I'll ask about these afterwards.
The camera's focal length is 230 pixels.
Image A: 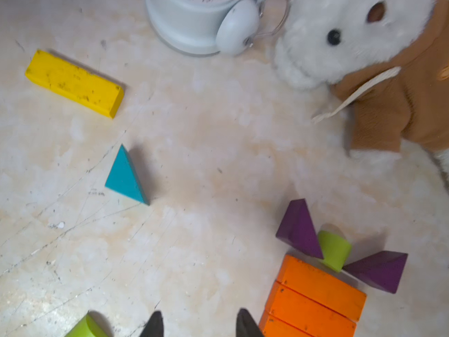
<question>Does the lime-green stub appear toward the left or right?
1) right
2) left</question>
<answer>1</answer>
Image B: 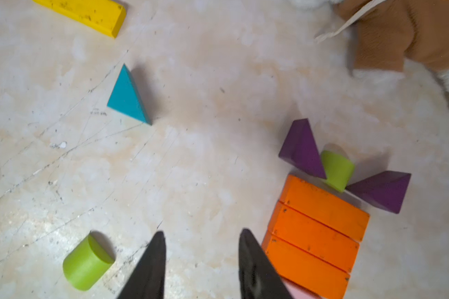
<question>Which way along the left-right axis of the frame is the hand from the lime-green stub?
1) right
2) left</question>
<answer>2</answer>
